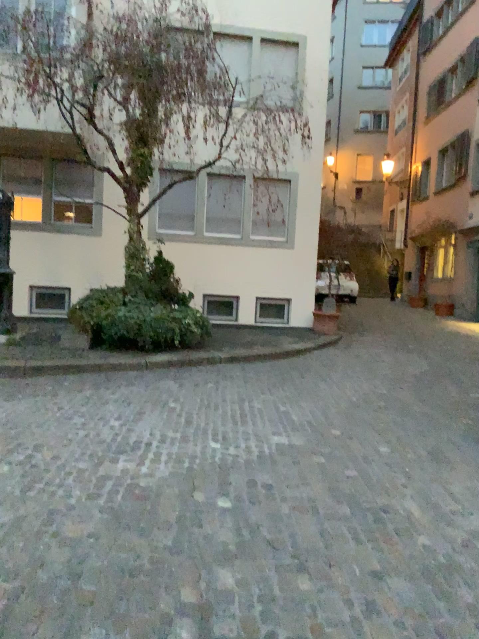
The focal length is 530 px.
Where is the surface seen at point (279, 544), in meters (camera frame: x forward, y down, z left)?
(2.53, 1.11, -0.20)

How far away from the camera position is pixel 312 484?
3.29 metres

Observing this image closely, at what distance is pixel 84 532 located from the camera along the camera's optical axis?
2.52 metres

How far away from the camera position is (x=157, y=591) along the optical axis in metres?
2.09

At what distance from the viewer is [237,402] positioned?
16.3 ft

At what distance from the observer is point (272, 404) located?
192 inches

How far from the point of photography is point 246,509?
2.87m

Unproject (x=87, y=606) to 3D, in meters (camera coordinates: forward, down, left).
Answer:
(1.99, 1.10, 0.57)

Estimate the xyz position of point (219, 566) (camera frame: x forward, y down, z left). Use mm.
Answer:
(2305, 1107, 83)

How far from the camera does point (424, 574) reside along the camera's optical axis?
2.36m

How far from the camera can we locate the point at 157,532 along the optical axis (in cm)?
257

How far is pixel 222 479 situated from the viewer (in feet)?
10.7

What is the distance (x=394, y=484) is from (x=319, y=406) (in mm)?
1536

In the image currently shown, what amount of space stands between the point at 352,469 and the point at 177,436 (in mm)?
1292

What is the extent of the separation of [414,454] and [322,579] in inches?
76.2

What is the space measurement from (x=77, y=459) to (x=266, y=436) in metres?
1.41
